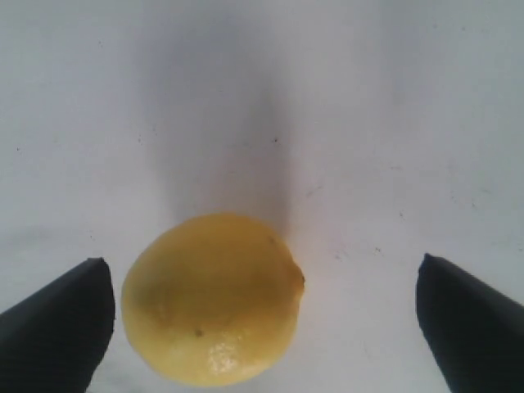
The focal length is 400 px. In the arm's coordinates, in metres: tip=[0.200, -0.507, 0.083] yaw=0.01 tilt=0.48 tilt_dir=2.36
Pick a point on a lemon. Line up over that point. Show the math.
Lemon: at (211, 299)
Where the gripper would land: (273, 279)
Gap right in the image ≈ -0.016 m
Gap up in the image ≈ -0.005 m
Image right, in the arm's axes = (cos(yaw), sin(yaw)) = (cos(0.01), sin(0.01)) = (1.000, 0.010)
Image up, in the arm's axes = (-sin(yaw), cos(yaw)) = (-0.010, 1.000)
Move = gap right × image right + gap up × image up = -0.016 × (1.000, 0.010) + (-0.005) × (-0.010, 1.000) = (-0.016, -0.005) m
Goal = tip + move = (0.200, -0.507) + (-0.016, -0.005) = (0.184, -0.512) m
Length of the move = √((-0.016)² + (-0.005)²) = 0.017 m
Lined up before moving (within 0.02 m)? 0.017 < 0.02, so yes
